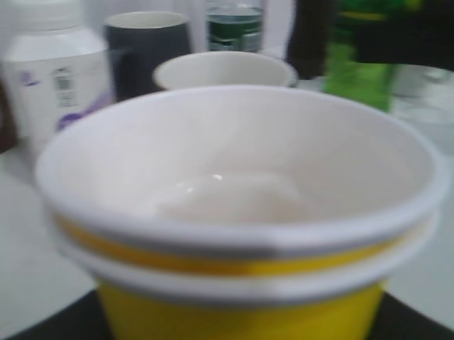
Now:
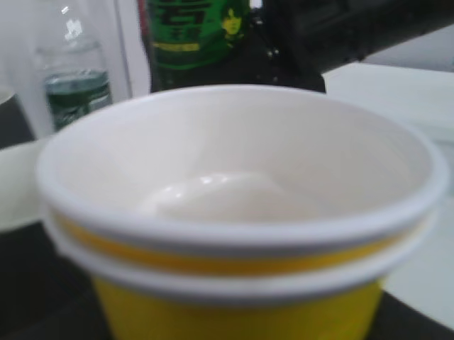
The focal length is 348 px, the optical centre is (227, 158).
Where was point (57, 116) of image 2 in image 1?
[211, 45]
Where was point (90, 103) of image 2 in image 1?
[245, 36]
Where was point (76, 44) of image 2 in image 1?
out of view
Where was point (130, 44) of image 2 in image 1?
out of view
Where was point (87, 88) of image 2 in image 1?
[243, 21]
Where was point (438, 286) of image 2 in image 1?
out of view
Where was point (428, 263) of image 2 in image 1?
out of view
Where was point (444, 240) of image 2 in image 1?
out of view
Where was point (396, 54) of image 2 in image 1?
out of view
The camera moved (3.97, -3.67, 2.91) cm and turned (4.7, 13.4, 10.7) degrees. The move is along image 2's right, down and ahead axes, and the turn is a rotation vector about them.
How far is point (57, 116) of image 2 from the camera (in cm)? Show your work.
Match in image 1: (211, 45)
Lens distortion: small
Corrected for the turn = (211, 45) rotated by (-4.7, -13.4, -10.7) degrees = (110, 84)
Disparity in x = 110 - 57 = 53 px
Pixels from centre = 110 - 227 = -117 px
Depth = (focal length * move right - pixels from centre * move ahead) / disparity = (348 * 3.97 - (-117) * 2.91) / 53 = (1381.56 - (-340.47)) / 53 = 1722.03 / 53 = 32.5 cm
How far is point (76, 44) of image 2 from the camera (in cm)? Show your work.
Match in image 1: out of view, so can't triangulate
Estimated depth ~ 32.1 cm
